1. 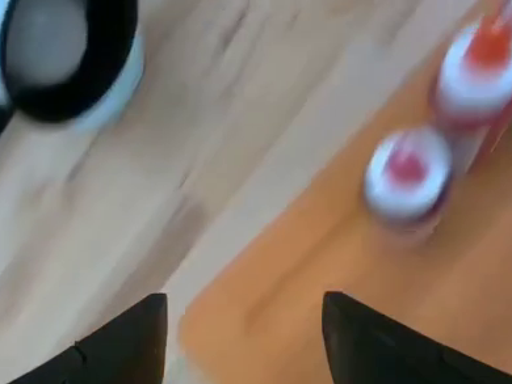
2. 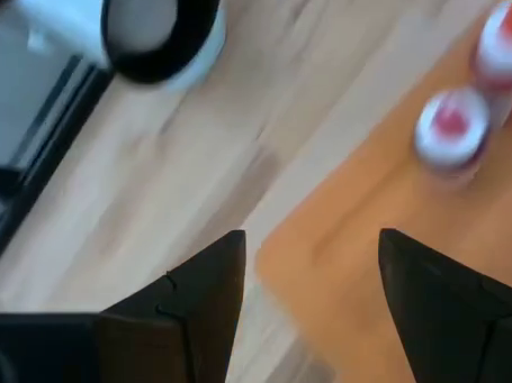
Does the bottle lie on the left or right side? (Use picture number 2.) right
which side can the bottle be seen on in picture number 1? right
